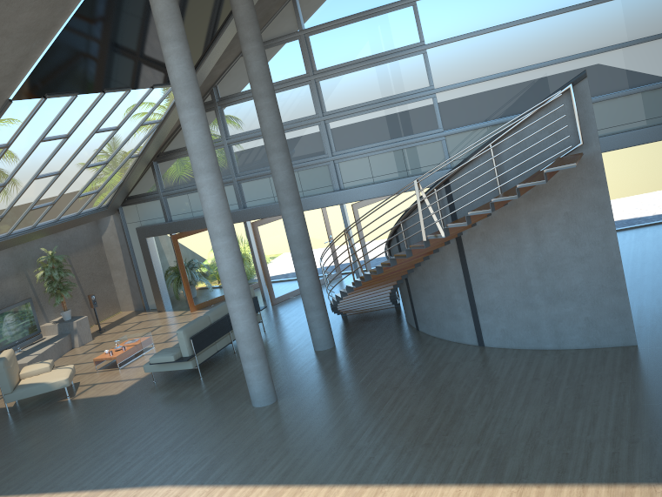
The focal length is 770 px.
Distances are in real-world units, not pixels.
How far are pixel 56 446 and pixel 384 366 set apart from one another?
5104mm

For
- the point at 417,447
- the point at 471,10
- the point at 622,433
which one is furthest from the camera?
the point at 471,10

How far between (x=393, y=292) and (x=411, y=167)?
361cm

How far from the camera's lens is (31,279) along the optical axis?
60.4ft

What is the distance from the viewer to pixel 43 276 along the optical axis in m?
18.0

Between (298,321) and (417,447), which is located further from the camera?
(298,321)

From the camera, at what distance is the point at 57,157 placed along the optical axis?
14697 millimetres

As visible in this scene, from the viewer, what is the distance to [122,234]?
20385 millimetres

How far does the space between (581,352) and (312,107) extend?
27.5ft

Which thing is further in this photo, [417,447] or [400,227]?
[400,227]

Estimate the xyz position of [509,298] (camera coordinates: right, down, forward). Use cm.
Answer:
(251, 70, 1108)

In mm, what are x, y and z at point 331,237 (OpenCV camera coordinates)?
(16, -279, 18936)

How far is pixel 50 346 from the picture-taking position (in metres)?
17.0

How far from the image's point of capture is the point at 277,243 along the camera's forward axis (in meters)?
17.8

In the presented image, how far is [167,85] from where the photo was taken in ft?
50.5

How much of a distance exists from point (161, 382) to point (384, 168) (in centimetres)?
643

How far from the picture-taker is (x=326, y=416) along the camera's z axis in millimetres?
10301

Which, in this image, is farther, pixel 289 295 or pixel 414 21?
pixel 289 295

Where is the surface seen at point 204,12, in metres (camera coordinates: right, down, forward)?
(-2.28, -4.27, 13.78)

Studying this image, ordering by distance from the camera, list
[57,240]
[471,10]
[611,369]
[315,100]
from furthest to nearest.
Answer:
[57,240] → [315,100] → [471,10] → [611,369]

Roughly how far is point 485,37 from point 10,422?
1135 cm

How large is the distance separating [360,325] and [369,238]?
2.75 meters

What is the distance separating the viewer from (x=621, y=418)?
27.7 ft
